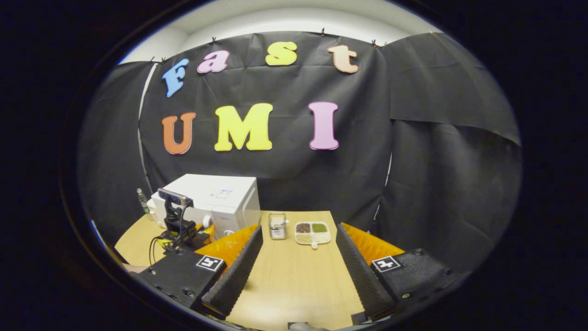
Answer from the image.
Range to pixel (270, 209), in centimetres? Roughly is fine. Looks like 91 centimetres.
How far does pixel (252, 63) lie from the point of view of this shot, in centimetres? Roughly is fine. Estimated at 70 centimetres.
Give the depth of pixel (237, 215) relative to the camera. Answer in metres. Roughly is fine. The depth is 0.43 metres.
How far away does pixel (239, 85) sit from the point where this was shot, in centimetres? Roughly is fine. 74 centimetres.
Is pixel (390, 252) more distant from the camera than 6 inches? nope
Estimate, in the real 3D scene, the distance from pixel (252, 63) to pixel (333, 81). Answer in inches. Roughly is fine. Estimated: 21 inches.
